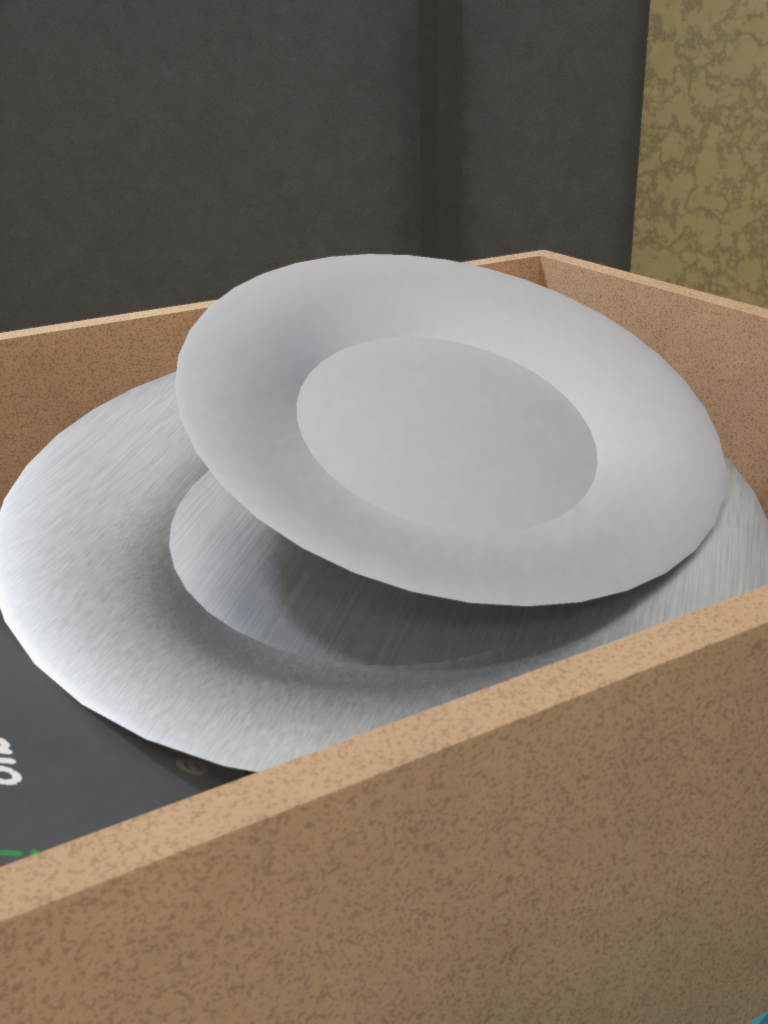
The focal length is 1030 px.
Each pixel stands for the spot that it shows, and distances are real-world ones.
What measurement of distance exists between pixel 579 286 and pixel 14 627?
0.309 metres

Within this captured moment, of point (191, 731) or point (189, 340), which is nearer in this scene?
point (191, 731)

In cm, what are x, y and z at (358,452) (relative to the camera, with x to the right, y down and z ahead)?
(-0.8, -1.9, 32.6)

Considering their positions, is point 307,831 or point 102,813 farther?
point 102,813

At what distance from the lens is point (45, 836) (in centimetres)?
19.1

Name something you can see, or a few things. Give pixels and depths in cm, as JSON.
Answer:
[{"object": "plate", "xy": [450, 429], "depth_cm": 34.3}]

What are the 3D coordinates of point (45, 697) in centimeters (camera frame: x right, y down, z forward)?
(-7.9, 4.3, 24.1)

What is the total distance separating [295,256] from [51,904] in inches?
111.98

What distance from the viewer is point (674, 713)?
190 millimetres

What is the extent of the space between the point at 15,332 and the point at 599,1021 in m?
0.313

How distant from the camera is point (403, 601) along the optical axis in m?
0.293

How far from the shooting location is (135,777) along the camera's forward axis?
22.3 cm

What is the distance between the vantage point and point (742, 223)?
8.270 ft

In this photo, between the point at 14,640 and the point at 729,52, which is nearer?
the point at 14,640

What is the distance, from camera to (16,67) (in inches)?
105.77

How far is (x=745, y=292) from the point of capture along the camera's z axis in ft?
8.436

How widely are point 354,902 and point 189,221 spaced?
2.860 meters

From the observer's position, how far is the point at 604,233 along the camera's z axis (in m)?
2.808
